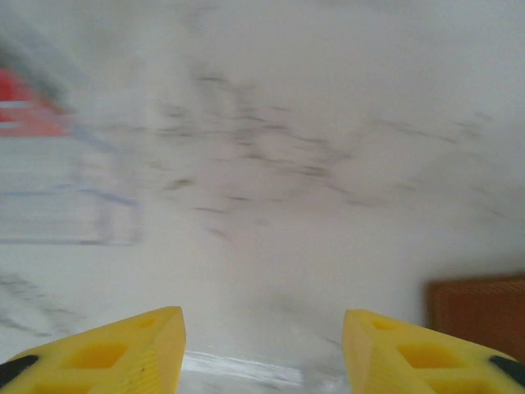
How far in front of the tool tip does the tan-brown card holder near (480, 312) sit along the tool axis, ignoring sideways offset? (in cm) Round it. Don't use digits. Five centimetres
Please give the horizontal and the vertical move that line up the jaws with the tray near (49, 189). (in cm) Round it. Don't use digits. Twelve centimetres left, then zero centimetres up
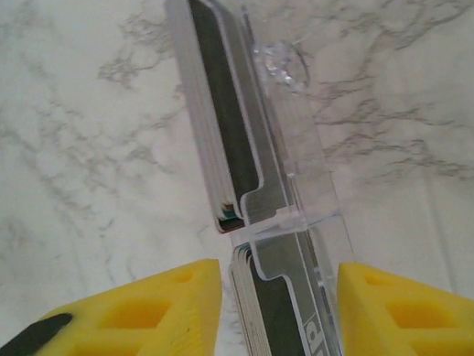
How far in front of the tool tip does the credit cards near (213, 91) sit along the tool axis, ignoring sideways offset? (in cm) Round it. Don't use digits. Five centimetres
Please give the horizontal and the vertical move that line up the jaws with the credit cards near (213, 91). (in cm) Round it. Don't use digits. Two centimetres left, then four centimetres up
